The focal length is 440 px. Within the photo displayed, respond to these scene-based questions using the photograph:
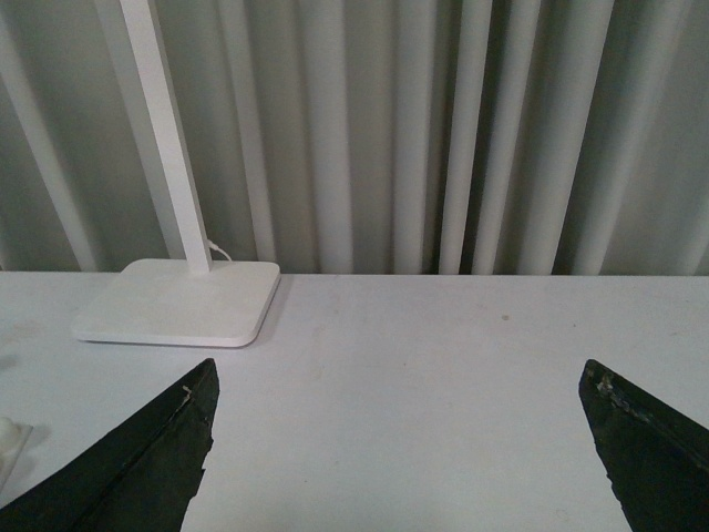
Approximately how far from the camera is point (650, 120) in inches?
19.11

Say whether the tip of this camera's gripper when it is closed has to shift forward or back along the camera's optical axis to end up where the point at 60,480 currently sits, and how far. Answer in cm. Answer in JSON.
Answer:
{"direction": "back", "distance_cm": 3.6}

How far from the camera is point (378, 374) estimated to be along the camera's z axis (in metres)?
0.419

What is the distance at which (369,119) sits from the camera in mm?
525

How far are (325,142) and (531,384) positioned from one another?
1.144ft

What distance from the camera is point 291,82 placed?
1.684ft

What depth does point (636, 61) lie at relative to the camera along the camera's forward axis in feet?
1.513

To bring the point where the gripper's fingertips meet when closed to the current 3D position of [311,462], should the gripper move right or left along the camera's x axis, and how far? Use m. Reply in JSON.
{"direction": "left", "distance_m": 0.041}

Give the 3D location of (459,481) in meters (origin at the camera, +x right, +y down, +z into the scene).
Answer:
(0.076, 0.154, 0.321)

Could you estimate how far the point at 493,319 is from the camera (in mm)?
495

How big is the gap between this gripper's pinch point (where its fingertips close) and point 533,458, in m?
0.294

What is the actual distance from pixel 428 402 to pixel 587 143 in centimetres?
37.4

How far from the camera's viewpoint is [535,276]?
22.50 inches

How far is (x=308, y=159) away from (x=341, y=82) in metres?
0.104

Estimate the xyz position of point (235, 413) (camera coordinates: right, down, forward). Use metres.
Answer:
(-0.103, 0.124, 0.381)

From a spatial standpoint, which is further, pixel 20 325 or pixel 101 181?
pixel 101 181

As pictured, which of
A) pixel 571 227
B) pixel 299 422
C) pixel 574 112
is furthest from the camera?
pixel 571 227

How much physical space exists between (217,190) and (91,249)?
8.31 inches

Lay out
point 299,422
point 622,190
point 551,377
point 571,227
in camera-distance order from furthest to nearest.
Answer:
point 571,227, point 622,190, point 551,377, point 299,422

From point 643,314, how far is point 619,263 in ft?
0.411

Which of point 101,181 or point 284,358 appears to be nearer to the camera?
point 284,358

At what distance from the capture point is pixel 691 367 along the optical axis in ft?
1.380

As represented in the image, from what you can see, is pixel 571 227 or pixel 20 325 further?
pixel 571 227

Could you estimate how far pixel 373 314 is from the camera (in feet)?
1.664

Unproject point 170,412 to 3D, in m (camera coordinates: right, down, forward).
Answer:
(-0.033, 0.026, 0.079)

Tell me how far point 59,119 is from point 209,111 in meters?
0.194

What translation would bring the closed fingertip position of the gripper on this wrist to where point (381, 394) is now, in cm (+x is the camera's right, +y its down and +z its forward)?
(1.6, 8.8, 29.8)
